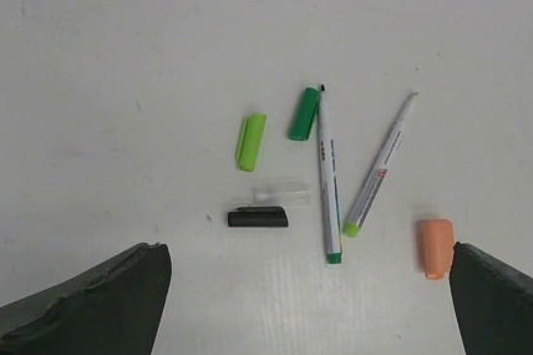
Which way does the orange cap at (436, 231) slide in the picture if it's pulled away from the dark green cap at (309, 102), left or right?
Right

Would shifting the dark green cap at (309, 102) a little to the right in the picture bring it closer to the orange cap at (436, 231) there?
Yes

